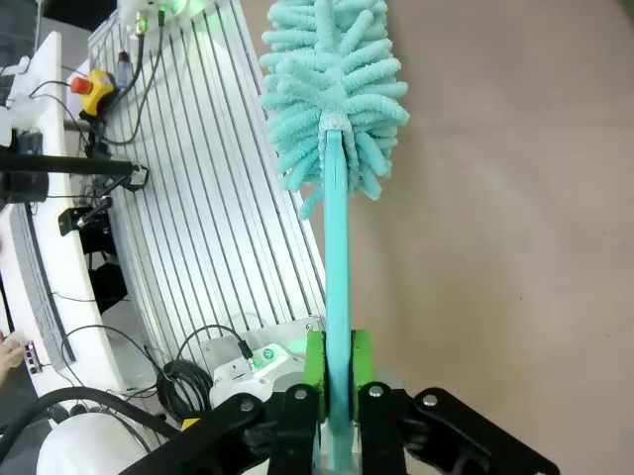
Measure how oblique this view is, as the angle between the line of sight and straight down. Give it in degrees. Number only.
24
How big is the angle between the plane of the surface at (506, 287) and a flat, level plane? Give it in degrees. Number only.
0
